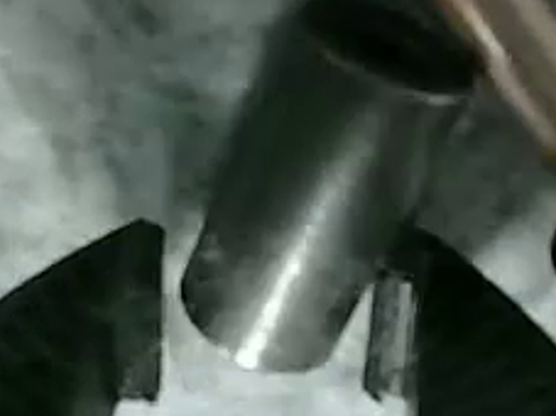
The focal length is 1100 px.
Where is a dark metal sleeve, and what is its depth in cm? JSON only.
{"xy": [317, 170], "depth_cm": 10.5}
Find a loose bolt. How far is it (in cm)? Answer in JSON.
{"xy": [500, 37], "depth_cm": 10.2}
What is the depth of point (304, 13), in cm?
10.9
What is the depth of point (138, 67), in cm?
11.5
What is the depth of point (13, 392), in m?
0.097
